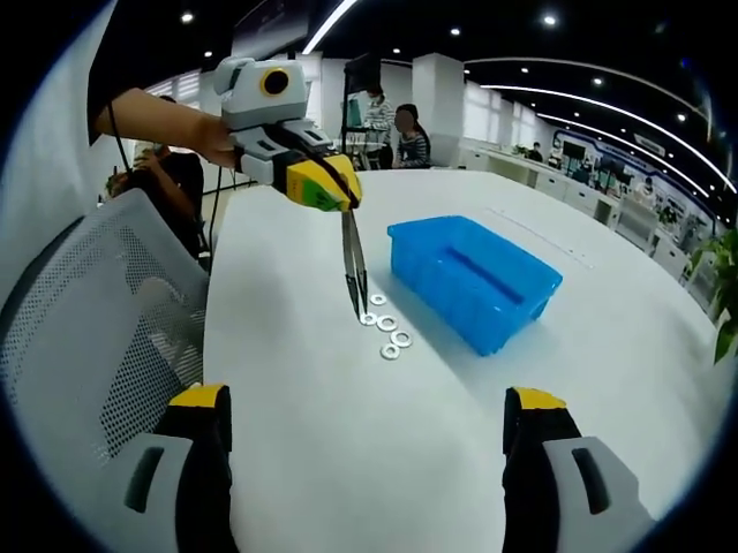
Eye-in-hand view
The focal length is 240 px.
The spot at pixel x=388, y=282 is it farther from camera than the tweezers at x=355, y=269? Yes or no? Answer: Yes.
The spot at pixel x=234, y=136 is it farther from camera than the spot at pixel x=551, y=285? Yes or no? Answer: No.
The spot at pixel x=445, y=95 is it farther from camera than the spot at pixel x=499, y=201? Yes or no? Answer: Yes.
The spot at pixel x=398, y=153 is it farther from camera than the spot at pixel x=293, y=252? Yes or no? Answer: Yes.
